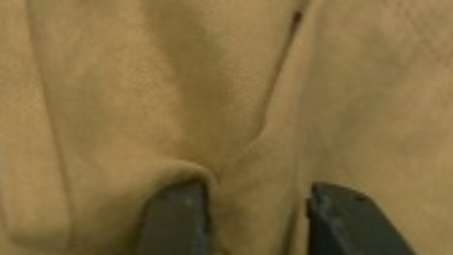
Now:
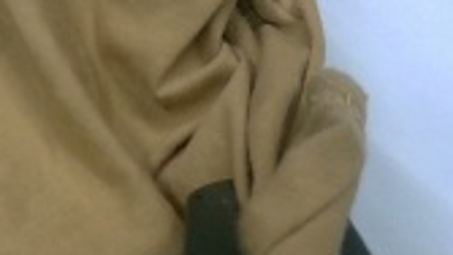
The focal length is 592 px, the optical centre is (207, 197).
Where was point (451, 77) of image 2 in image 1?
out of view
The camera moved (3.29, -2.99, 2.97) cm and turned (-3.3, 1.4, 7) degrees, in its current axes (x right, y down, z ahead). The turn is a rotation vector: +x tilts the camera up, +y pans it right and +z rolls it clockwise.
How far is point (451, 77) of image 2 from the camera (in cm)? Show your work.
Match in image 1: out of view, so can't triangulate
Estimated depth ≈ 15.1 cm
